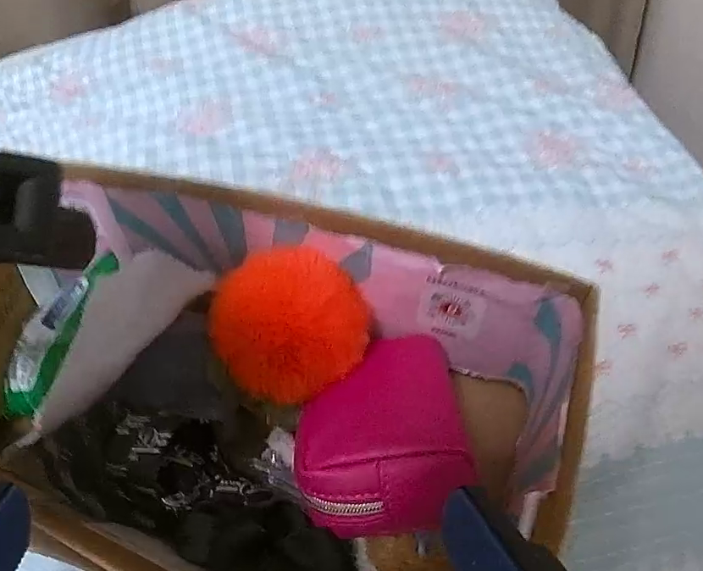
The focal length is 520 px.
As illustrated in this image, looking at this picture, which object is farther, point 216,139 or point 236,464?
point 216,139

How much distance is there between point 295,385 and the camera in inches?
8.59

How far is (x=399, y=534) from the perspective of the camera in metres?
0.186

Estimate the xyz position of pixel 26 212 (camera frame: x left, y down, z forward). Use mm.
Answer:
(65, -17, 91)

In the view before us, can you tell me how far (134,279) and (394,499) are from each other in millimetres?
157

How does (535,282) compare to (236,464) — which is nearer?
(535,282)

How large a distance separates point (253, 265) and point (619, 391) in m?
0.218

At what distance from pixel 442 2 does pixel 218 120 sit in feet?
0.842

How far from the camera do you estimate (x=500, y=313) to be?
0.225 metres

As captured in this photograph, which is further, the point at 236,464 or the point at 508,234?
the point at 508,234

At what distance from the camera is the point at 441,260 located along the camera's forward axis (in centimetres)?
21.4

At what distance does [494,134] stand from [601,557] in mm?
306

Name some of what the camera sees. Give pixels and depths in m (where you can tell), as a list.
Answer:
- green wipes pack [54,343]
- pink zip pouch [384,435]: 0.185 m
- orange pom-pom [290,324]: 0.219 m
- grey cloth [121,343]: 0.213 m

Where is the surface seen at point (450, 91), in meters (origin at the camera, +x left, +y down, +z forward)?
(-0.090, -0.164, 0.420)

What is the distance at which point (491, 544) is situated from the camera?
0.304ft

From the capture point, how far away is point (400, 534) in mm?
186

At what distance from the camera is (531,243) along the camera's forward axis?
334mm

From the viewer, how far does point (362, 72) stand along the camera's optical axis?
1.425 ft
